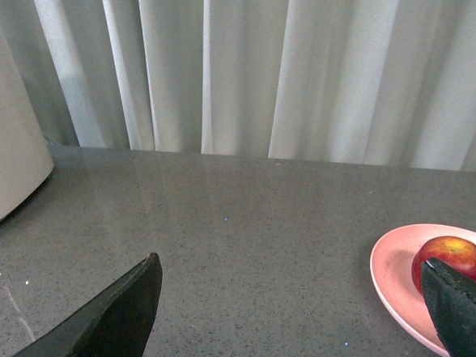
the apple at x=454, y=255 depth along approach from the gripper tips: 20cm.
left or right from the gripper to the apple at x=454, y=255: Right.
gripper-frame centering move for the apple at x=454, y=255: Right 21cm, then down 16cm.
